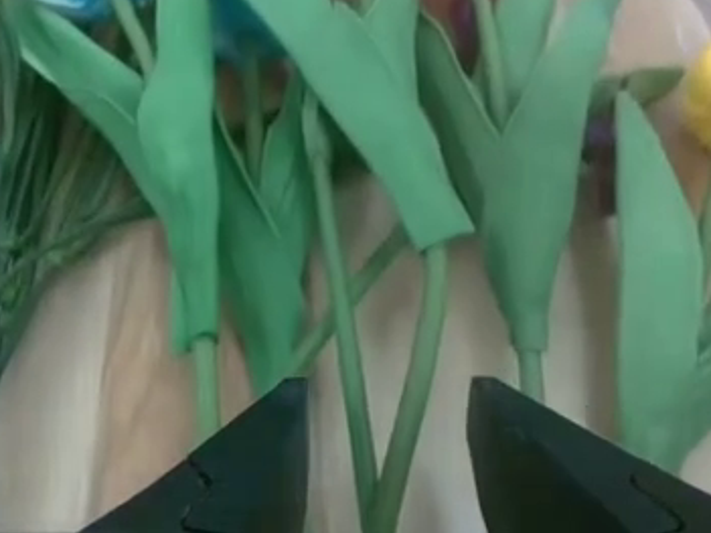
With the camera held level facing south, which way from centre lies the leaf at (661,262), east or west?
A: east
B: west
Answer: B
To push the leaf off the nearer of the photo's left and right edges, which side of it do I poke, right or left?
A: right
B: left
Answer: B
